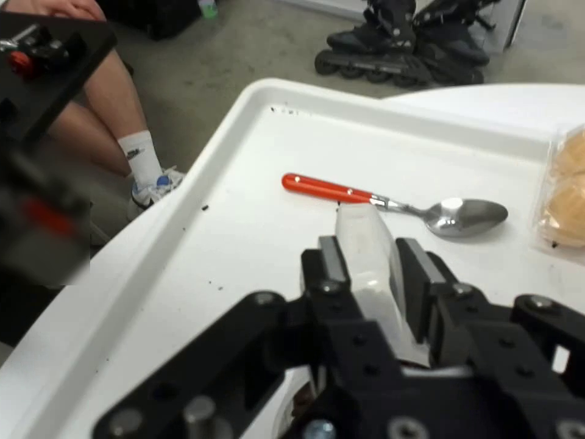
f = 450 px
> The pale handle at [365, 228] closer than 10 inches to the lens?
Yes
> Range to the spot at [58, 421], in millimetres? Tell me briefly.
The spot at [58, 421] sits 327 millimetres from the camera.
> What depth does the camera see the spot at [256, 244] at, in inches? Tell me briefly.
The depth of the spot at [256, 244] is 15.7 inches.
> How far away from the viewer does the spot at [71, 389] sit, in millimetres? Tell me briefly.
From the viewpoint of this photo, the spot at [71, 389] is 334 millimetres away.
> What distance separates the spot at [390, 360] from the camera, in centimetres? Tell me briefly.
In camera coordinates, the spot at [390, 360] has a depth of 9.3 centimetres.
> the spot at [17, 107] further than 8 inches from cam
Yes
